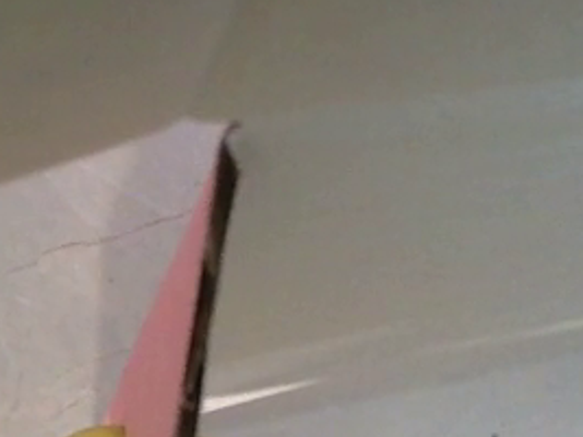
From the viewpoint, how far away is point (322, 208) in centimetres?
14.8

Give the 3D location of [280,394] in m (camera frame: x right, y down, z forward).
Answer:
(-0.002, 0.027, 0.136)

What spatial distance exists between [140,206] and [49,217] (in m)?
0.02

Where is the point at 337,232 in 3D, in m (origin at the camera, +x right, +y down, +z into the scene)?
(0.007, 0.002, 0.146)

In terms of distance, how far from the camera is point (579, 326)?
16.1cm

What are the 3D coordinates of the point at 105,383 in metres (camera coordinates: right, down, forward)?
(-0.039, 0.035, 0.180)

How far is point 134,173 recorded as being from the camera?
0.691 ft

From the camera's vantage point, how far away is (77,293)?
0.19m

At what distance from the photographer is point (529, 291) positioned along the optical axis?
151mm

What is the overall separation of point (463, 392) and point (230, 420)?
44 millimetres

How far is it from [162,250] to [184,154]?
0.099ft

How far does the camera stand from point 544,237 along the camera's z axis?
0.508 ft

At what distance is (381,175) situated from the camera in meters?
0.15

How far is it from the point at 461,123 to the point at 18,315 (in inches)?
3.82

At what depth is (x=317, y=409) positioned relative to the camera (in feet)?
0.46

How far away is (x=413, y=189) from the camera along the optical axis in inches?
6.01
